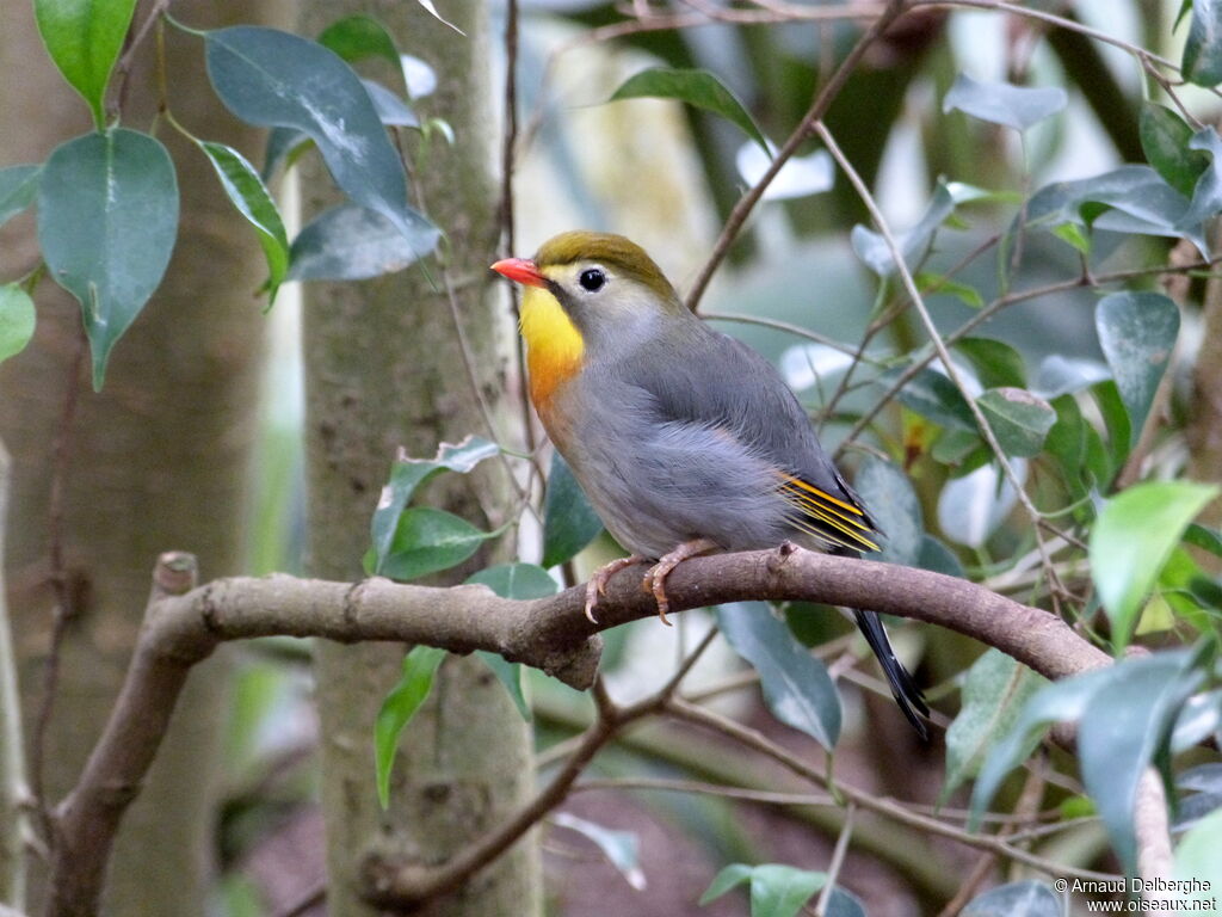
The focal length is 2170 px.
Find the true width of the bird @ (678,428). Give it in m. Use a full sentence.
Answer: To grasp the bird @ (678,428), the gripper must open about 0.064 m.
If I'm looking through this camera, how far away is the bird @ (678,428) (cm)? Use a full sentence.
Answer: The camera is separated from the bird @ (678,428) by 48.2 cm.
